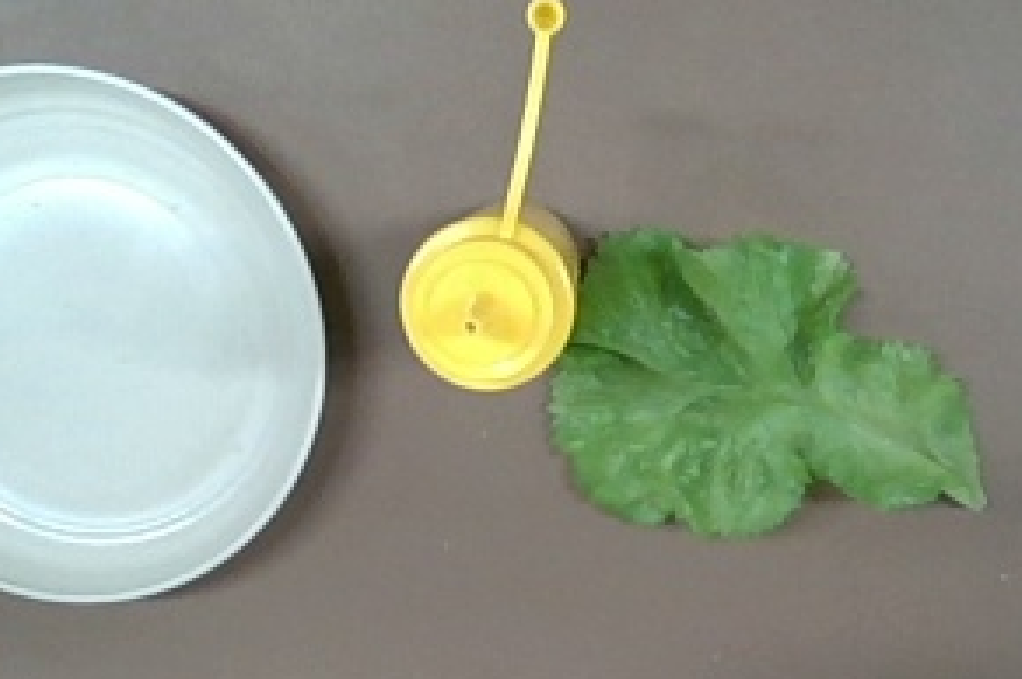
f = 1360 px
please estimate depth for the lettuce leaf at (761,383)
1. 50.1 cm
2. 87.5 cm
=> 1
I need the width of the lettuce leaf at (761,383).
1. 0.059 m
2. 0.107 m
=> 2
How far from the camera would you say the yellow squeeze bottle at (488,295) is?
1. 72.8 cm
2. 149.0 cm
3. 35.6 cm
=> 3
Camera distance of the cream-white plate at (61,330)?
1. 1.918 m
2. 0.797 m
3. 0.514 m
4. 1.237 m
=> 3
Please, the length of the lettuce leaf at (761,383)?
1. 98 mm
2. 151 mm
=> 2
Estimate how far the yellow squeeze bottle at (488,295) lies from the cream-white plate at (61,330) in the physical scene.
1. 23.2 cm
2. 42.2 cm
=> 1
